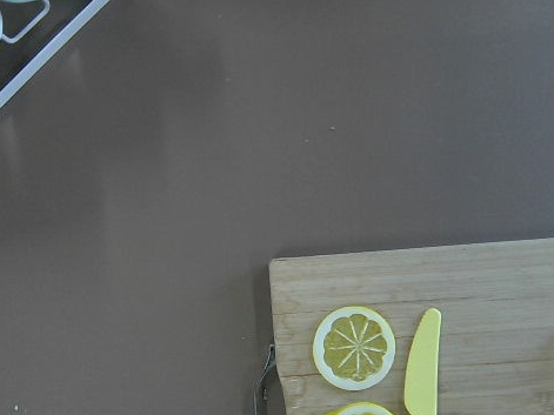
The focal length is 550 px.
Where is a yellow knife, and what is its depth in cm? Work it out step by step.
Position in the image: (419, 394)
Edges: (407, 409), (436, 409)
Apparent size = 436 − 407 = 29 px
True size ≈ 2.0 cm
Depth = focal length × true size ÷ apparent size = 550 × 2.0 ÷ 29 = 37.9 cm
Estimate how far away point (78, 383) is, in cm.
40.8
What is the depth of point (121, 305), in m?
0.41
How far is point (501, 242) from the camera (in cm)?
39.8
